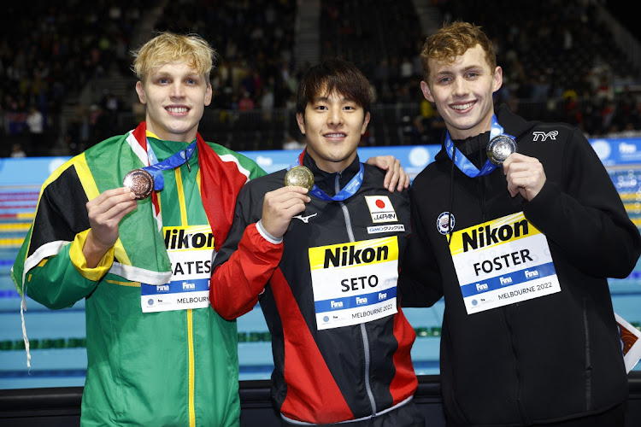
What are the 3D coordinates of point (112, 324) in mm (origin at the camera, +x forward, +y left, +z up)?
(2225, 746, -397)

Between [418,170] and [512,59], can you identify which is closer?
[418,170]

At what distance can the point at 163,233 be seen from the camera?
7.48ft

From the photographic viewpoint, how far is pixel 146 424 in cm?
214

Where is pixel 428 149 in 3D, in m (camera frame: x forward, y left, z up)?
(9.51, -1.66, 0.98)

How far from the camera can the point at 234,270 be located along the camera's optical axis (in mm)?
2074

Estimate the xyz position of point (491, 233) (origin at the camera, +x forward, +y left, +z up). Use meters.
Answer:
(2.23, -0.62, -0.07)

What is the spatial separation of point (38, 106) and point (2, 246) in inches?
333

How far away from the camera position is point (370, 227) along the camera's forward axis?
7.37ft

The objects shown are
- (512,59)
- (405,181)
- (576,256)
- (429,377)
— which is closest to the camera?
(576,256)

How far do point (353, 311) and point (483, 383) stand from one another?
520 millimetres

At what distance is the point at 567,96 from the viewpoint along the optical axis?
1474 centimetres

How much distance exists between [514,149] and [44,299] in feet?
5.64

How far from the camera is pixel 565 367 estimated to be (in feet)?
6.85

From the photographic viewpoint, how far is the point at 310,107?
2.31 meters

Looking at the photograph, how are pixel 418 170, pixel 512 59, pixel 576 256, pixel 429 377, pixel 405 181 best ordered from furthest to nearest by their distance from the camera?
pixel 512 59, pixel 418 170, pixel 429 377, pixel 405 181, pixel 576 256

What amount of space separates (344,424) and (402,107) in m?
11.8

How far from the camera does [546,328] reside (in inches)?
83.6

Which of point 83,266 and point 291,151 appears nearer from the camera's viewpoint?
point 83,266

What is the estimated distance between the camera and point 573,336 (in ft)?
6.87

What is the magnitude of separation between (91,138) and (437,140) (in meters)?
7.48

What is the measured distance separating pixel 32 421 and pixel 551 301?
252cm

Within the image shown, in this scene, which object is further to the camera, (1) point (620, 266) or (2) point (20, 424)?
(2) point (20, 424)
